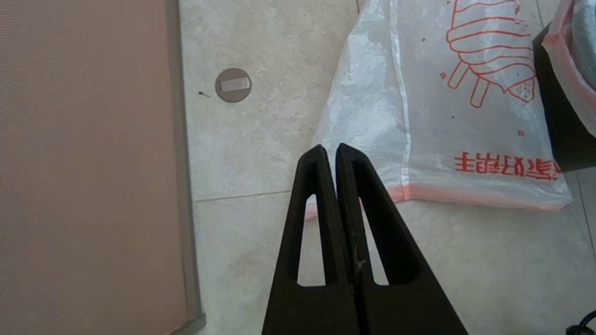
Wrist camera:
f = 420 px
1. How far is point column 98, row 291 from me, looking through this camera? Tell me briefly.
The depth is 36.6 centimeters.
2. Of the two, point column 17, row 292 and point column 111, row 48, which is closest to the camera? Tell me briefly.
Point column 17, row 292 is closer to the camera.
3. Tell me how far it is between point column 17, row 292 and point column 243, row 198. Tell me briefly.
About 39.5 centimeters, straight-line.
4. Tell me the distance from the viewpoint to point column 424, row 142. Tell me briefly.
It's about 61.4 centimeters away.
5. What is the depth value of point column 243, row 198? Tell me briefly.
The camera is 65.5 centimeters from point column 243, row 198.
6. Compute the norm of the vector from point column 111, row 48 to point column 162, row 228. Tell me briefly.
21.4 centimeters
7. For this image, is point column 162, row 228 less than 96 centimeters away from the camera?
yes
8. How far off is point column 179, row 98 from whoever took this picture? Tell me briefly.
Roughly 65.6 centimeters from the viewpoint.
